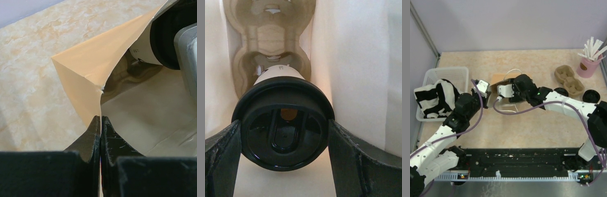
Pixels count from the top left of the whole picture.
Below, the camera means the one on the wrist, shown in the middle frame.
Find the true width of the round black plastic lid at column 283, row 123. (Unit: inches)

Just about 2.9 in.

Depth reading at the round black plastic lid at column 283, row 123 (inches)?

It's 5.4 in away.

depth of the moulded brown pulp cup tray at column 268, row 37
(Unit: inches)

Estimated at 9.0 in.

